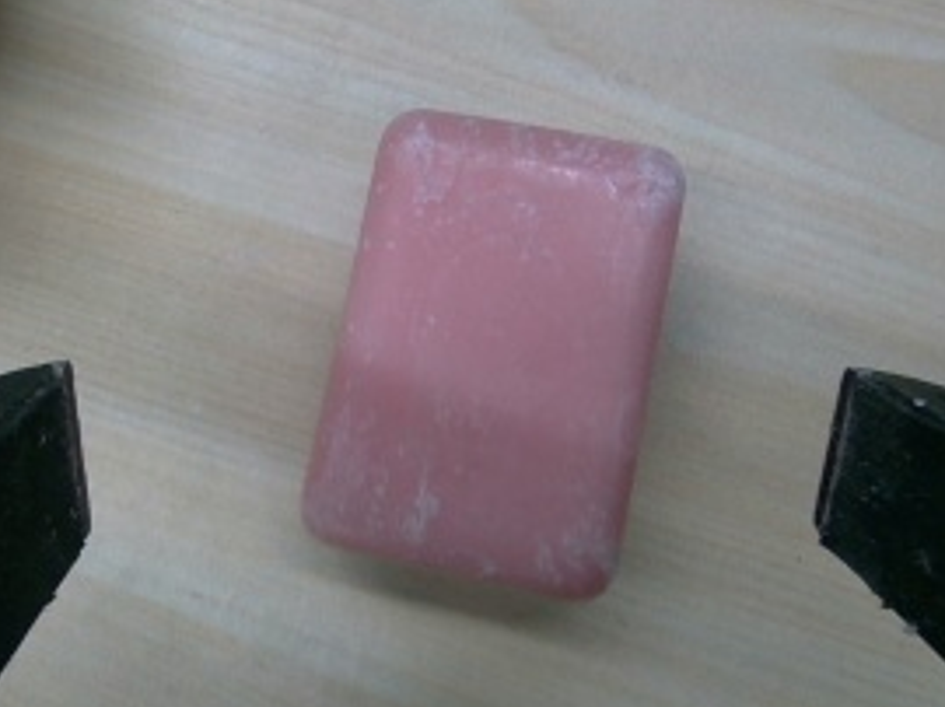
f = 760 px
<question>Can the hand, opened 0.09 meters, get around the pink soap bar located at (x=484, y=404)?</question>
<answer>Yes.</answer>
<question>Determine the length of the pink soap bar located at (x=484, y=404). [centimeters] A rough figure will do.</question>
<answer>7 centimeters.</answer>
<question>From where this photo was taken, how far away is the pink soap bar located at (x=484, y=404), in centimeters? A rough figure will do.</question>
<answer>12 centimeters.</answer>
